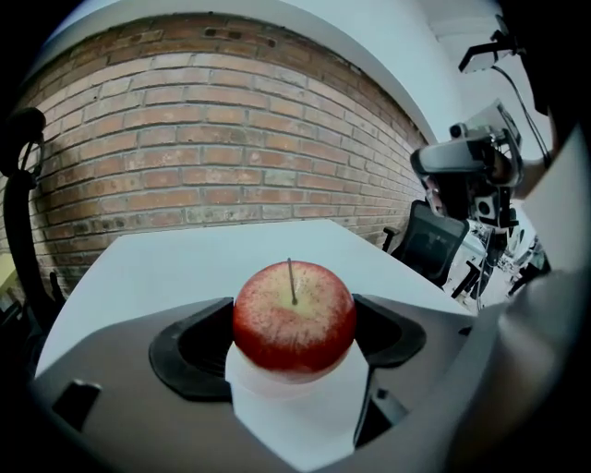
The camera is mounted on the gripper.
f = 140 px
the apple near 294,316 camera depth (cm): 7.4
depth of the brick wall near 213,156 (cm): 31.7
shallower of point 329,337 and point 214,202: point 329,337
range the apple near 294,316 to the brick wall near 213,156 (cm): 41.8
